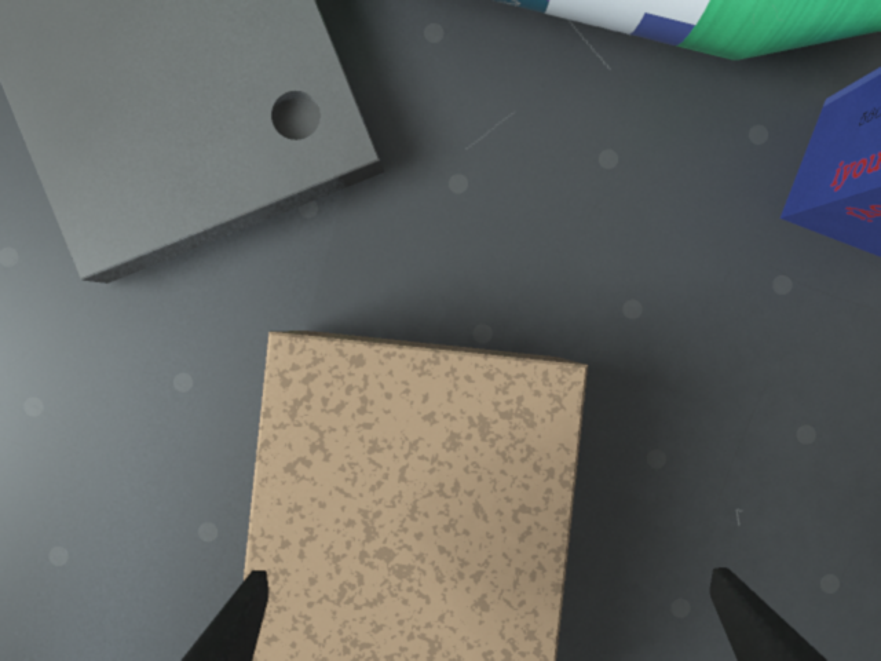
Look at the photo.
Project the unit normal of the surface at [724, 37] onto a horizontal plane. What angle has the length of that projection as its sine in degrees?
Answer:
83°
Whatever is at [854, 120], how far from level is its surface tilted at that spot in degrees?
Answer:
90°
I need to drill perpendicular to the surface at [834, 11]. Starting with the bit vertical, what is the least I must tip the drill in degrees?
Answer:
62°
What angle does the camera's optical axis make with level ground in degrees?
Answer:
90°
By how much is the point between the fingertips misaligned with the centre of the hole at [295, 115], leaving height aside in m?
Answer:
0.13 m
